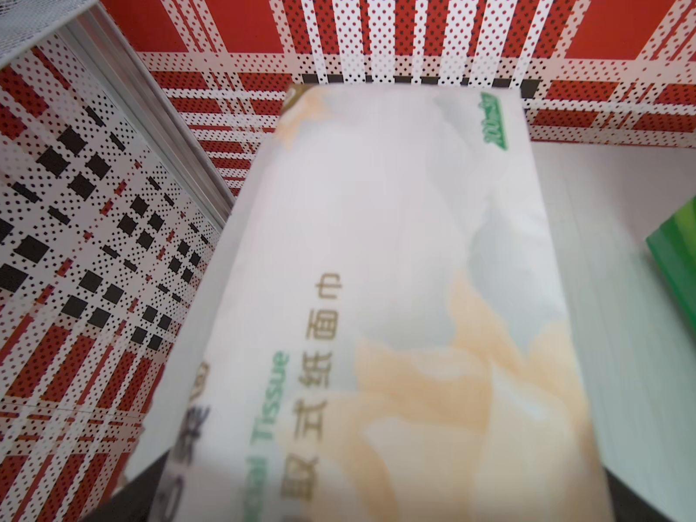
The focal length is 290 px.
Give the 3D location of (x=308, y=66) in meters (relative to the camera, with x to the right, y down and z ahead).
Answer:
(-0.044, -0.211, 0.343)

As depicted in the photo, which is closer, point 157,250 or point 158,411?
point 158,411

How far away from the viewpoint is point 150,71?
0.39 meters

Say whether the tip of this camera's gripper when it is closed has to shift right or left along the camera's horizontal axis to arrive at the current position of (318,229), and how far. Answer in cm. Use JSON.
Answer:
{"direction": "left", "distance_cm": 1.7}

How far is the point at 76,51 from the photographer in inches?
13.19

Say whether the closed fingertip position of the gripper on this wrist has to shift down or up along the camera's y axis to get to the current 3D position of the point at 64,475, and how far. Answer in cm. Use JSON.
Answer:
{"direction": "down", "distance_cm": 18.7}

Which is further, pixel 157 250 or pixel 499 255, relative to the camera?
pixel 157 250

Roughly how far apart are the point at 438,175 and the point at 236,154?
0.47m

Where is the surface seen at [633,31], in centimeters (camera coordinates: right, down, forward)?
(26.8, -20.1, 24.8)

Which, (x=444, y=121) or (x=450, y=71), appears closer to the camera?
(x=444, y=121)

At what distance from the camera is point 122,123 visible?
399 mm

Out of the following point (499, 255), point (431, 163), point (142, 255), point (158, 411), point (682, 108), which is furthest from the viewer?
point (142, 255)

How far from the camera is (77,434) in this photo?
15.25 inches

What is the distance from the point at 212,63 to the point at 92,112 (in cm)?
14.7

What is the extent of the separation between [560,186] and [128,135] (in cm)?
49.1

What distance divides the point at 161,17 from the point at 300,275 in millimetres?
397

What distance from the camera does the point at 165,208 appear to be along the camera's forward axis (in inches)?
18.81

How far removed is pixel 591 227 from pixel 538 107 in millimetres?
275

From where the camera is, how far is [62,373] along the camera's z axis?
36.5cm

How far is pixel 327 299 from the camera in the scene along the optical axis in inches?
2.92

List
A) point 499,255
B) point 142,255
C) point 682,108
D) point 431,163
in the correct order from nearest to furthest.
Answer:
point 499,255, point 431,163, point 682,108, point 142,255

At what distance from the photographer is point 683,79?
0.27 metres

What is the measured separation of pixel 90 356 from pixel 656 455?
20.46 inches

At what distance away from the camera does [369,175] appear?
9.5 cm

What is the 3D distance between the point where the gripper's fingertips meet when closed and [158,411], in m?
0.08

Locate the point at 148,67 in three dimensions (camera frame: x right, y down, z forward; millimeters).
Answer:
(-244, -224, 384)

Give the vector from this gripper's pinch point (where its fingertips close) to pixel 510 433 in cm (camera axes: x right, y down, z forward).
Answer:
(2.2, -1.9, -4.2)
